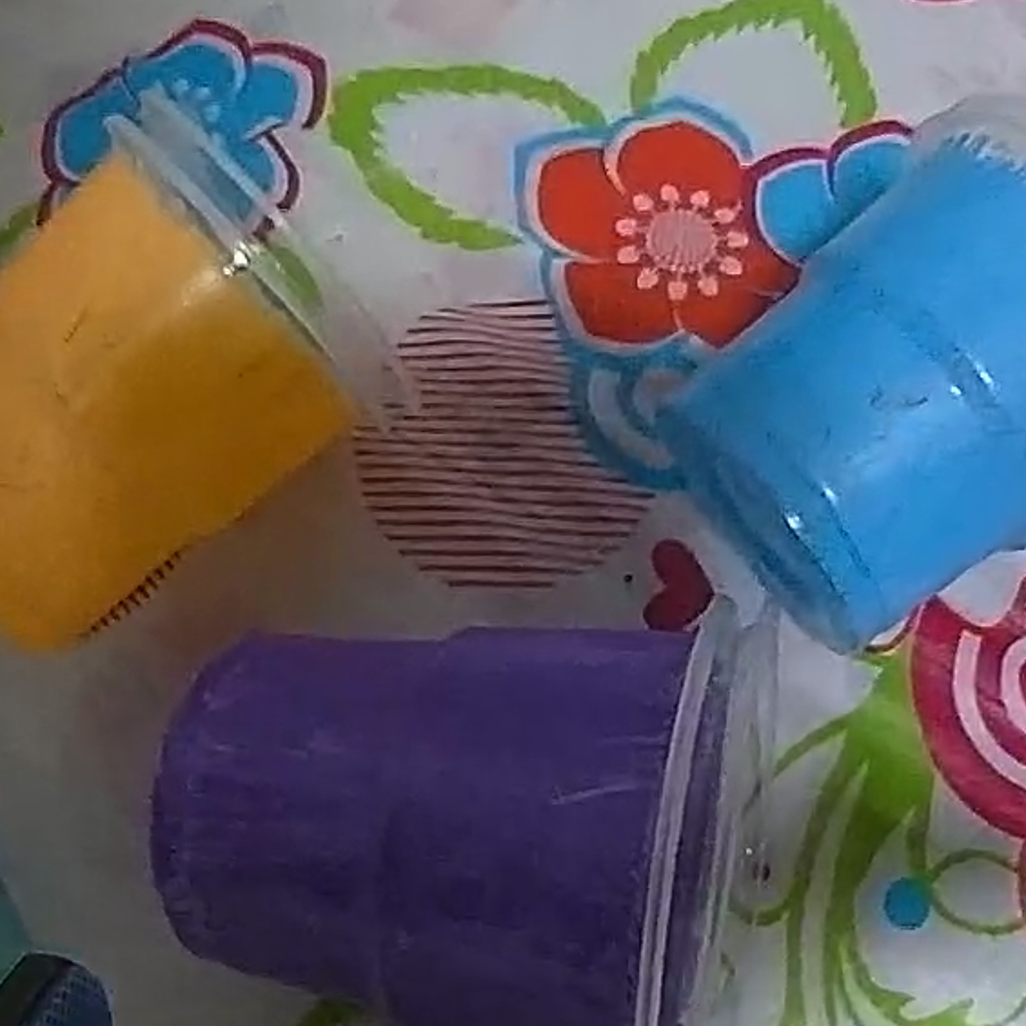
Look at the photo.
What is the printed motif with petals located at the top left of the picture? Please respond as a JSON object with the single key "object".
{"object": "flower"}
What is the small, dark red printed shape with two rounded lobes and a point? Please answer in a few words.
A printed heart
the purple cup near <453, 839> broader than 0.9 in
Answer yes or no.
yes
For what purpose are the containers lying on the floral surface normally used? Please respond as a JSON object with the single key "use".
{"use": "holding drinks"}
